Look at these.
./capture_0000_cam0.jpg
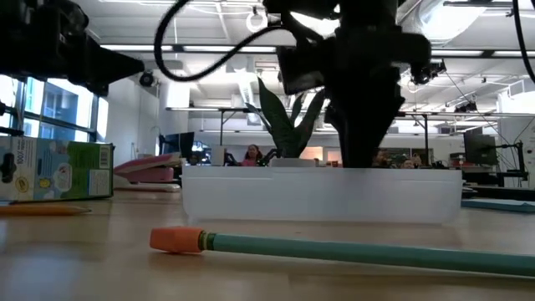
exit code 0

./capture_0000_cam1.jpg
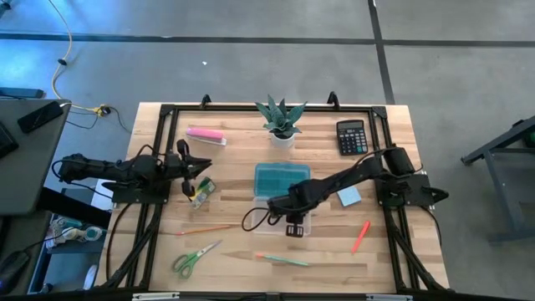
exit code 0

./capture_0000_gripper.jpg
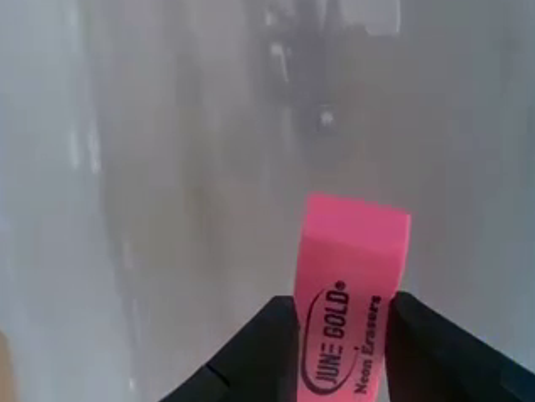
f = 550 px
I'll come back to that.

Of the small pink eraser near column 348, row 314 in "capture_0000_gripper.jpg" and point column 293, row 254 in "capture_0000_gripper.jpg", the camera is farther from point column 293, row 254 in "capture_0000_gripper.jpg".
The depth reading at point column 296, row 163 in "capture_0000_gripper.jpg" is 5 inches.
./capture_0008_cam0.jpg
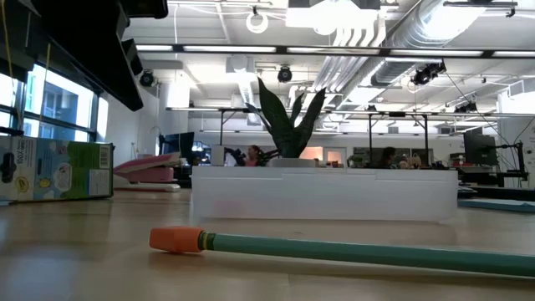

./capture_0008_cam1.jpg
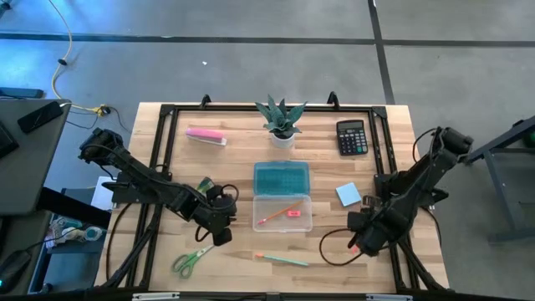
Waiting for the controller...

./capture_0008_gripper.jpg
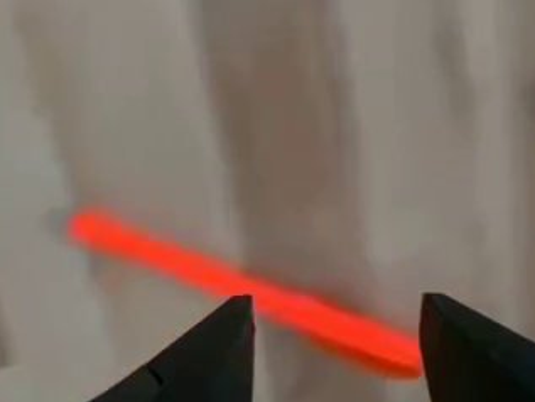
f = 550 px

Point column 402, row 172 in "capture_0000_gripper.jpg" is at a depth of 5 inches.
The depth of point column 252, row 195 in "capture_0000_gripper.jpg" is 5 inches.
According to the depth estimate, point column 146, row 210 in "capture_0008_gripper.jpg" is 7 inches from the camera.
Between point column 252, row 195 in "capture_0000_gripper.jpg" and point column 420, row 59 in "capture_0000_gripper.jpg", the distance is 2 inches.
